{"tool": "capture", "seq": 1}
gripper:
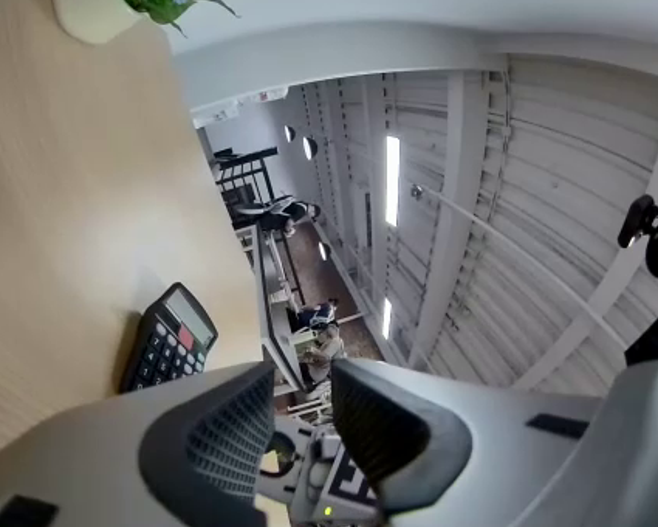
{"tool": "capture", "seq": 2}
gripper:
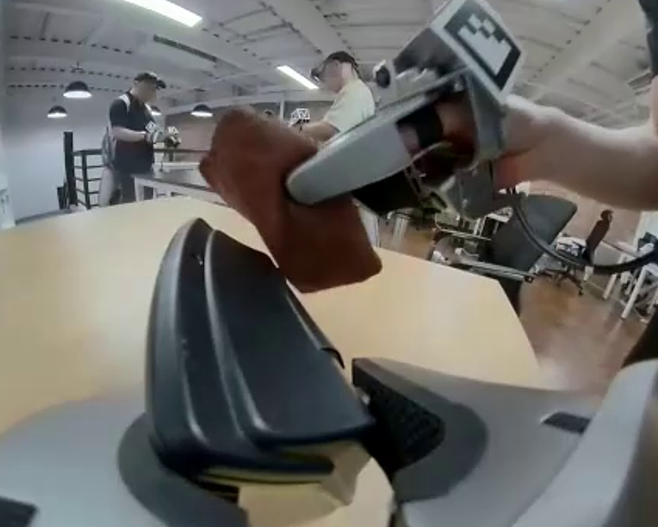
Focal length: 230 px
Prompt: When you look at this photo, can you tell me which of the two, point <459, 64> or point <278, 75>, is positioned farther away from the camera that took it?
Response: Of point <459, 64> and point <278, 75>, the one sitting further away is point <278, 75>.

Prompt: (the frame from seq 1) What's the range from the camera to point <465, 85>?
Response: The camera depth at point <465, 85> is 1.50 m.

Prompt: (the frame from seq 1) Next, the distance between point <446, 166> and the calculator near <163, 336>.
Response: distance from point <446, 166> to the calculator near <163, 336> is roughly 2.60 m

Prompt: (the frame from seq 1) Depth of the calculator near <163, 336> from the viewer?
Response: Along the camera's viewing axis, the calculator near <163, 336> is 0.21 m out.

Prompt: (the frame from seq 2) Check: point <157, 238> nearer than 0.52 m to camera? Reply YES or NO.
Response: YES

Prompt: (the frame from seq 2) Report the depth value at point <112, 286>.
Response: The distance from the camera to point <112, 286> is 0.22 m.

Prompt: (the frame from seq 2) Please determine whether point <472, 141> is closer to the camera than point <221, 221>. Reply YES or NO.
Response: YES

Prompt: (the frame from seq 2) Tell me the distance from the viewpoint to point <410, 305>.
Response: Point <410, 305> sits 0.31 m from the camera.

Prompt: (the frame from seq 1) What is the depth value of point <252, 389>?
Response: From where the picture was taken, point <252, 389> is about 0.09 m away.

